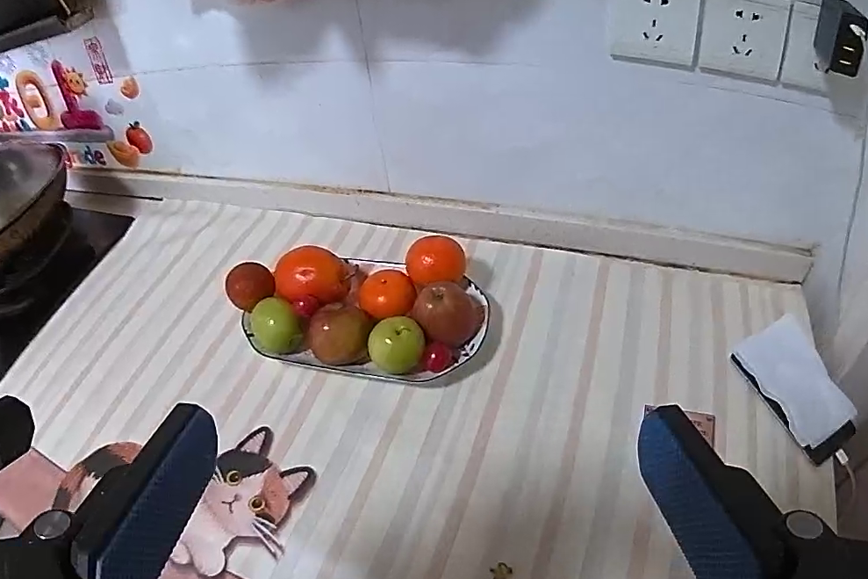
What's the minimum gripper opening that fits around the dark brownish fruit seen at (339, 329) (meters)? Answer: Best guess: 0.059 meters.
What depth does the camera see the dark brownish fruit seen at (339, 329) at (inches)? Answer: Roughly 20.2 inches.
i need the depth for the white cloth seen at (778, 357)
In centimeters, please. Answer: Looks like 46.9 centimeters.
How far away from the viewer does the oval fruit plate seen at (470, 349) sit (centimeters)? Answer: It's 52.9 centimeters away.
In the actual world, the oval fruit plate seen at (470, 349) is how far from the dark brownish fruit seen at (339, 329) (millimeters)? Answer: It comes to 130 millimeters.
